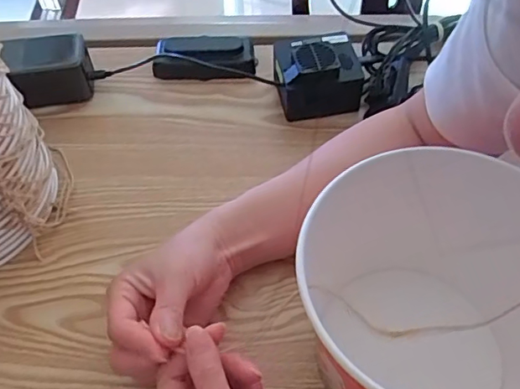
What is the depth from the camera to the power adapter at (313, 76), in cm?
53.2
